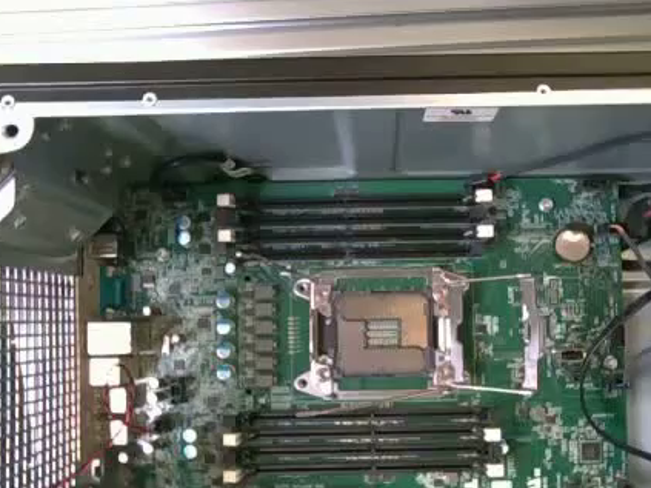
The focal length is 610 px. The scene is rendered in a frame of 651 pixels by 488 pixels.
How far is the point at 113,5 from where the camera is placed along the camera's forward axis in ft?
1.356

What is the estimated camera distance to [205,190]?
0.375m

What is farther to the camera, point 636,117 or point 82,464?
point 82,464

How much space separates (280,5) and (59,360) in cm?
25.1

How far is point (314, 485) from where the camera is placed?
0.346 metres

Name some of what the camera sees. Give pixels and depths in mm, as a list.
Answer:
- green motherboard (568, 384): 338 mm

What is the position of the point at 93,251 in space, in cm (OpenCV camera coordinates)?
(-12.8, 0.5, 35.0)

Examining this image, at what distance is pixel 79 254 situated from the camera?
34.4 centimetres

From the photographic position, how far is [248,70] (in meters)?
0.222

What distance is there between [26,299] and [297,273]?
0.141 metres

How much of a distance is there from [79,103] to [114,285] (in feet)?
0.523

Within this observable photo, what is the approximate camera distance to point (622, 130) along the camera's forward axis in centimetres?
26.1

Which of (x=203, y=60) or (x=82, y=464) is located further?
(x=82, y=464)

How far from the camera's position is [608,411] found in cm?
33.3

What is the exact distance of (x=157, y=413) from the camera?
35.7 centimetres

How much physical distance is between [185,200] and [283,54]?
4.46 inches

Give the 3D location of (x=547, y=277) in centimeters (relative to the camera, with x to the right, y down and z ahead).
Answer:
(13.1, 2.0, 34.8)

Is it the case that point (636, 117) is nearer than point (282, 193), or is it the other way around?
point (636, 117)
